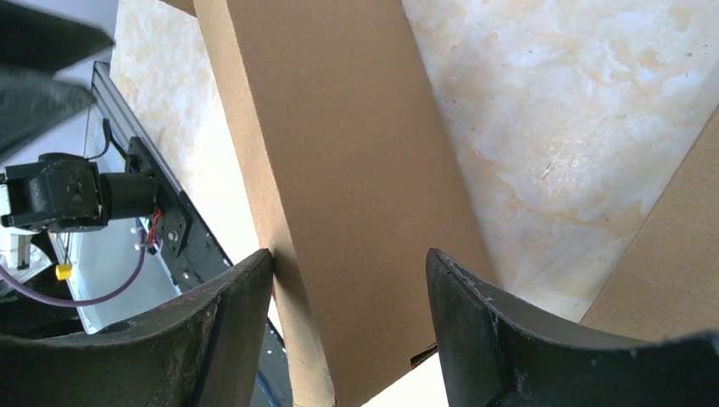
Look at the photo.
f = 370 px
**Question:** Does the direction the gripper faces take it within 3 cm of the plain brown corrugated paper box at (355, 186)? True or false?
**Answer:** True

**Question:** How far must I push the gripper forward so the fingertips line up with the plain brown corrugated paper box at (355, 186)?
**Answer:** 1.1 in

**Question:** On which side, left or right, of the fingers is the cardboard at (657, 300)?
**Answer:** Right

